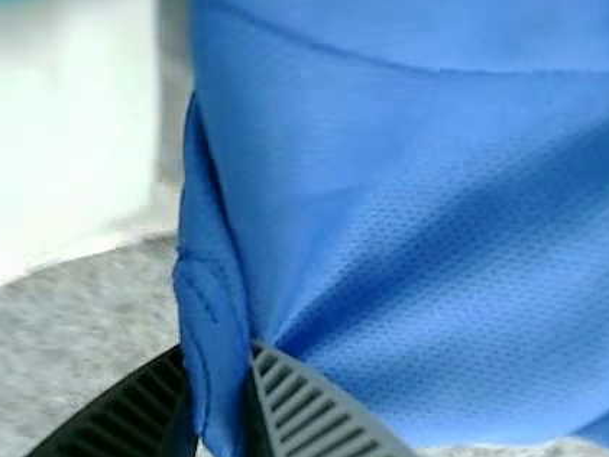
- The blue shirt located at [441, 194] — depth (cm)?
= 12.5
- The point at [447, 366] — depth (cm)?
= 13.1
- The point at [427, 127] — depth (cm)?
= 12.0
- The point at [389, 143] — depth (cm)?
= 12.0
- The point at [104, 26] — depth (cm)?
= 10.4
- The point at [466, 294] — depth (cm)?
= 12.8
